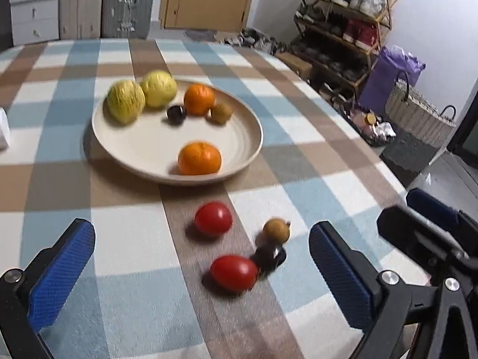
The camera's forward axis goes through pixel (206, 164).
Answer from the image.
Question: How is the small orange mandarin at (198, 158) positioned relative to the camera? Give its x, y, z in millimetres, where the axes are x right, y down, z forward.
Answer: (-4, 13, 268)

